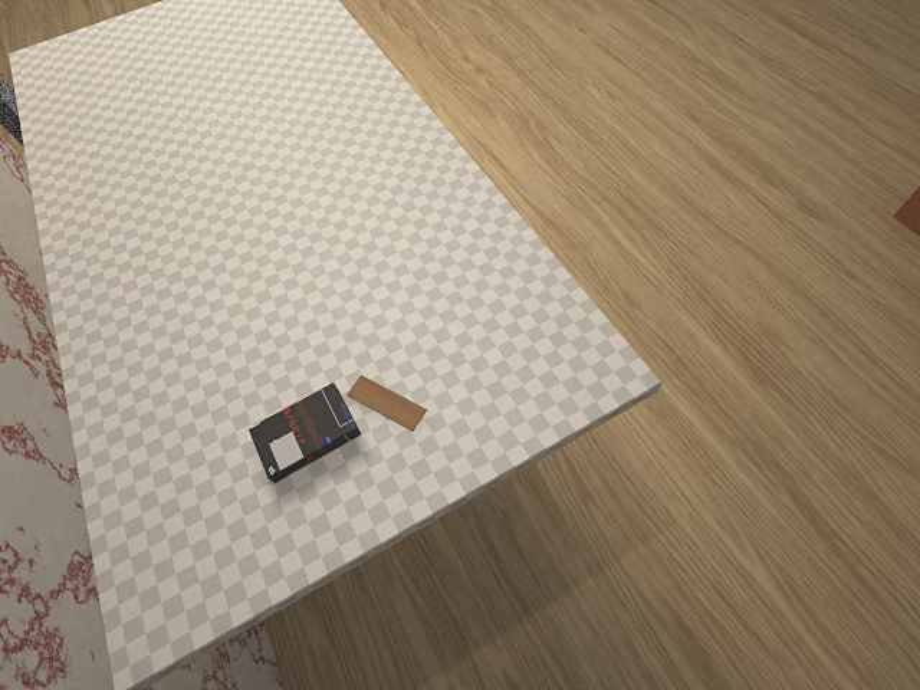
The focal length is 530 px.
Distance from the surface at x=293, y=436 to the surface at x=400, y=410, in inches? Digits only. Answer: 5.1
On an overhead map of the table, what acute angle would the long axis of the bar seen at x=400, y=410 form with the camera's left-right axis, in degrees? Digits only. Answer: 30
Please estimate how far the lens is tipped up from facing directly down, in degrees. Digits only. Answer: 30
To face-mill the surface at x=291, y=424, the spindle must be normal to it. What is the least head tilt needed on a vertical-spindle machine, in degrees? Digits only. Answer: 0
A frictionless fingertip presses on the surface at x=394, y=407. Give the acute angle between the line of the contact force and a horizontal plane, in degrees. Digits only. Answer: 90
